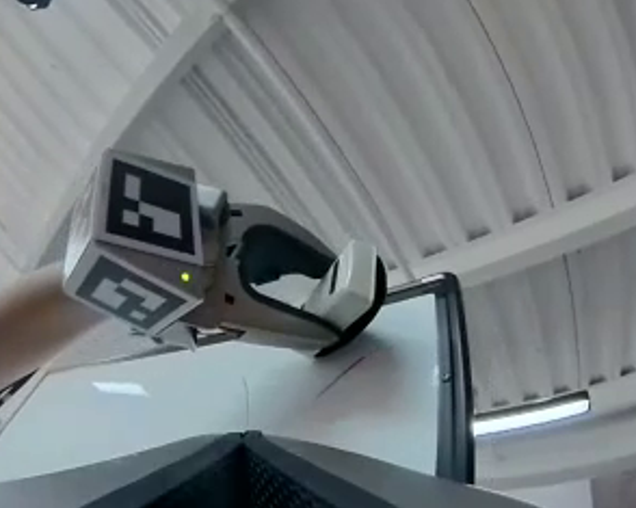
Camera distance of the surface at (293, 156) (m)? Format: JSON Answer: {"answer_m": 1.61}
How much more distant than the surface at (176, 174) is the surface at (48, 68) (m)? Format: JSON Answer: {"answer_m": 1.25}
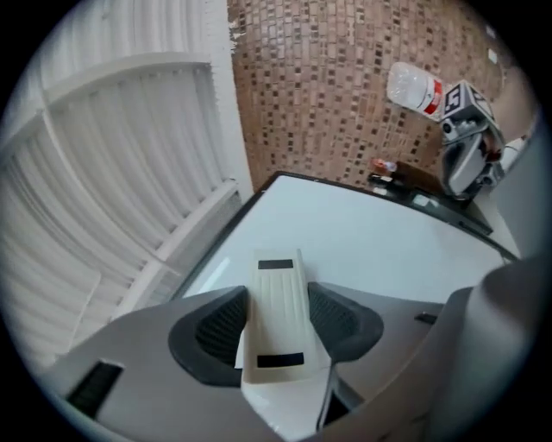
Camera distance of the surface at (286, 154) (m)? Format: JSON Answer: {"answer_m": 1.24}
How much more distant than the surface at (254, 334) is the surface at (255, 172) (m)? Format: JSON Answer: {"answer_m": 1.47}
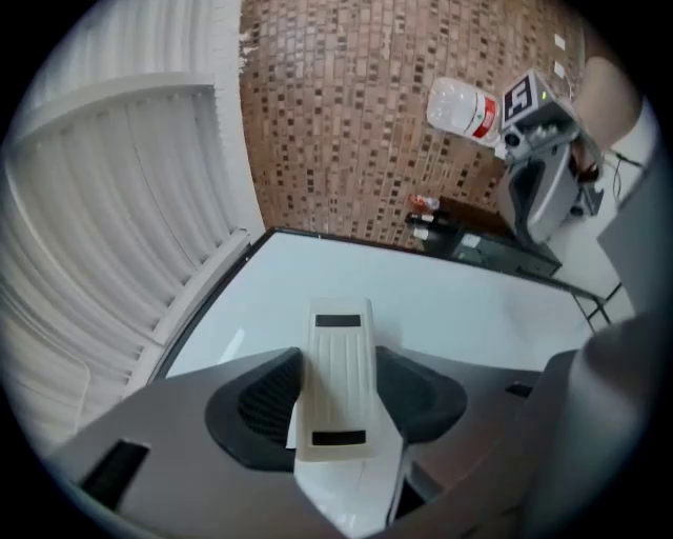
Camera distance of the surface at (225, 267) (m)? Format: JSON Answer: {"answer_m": 1.48}
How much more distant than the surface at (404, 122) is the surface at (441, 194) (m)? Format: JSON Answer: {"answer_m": 0.25}
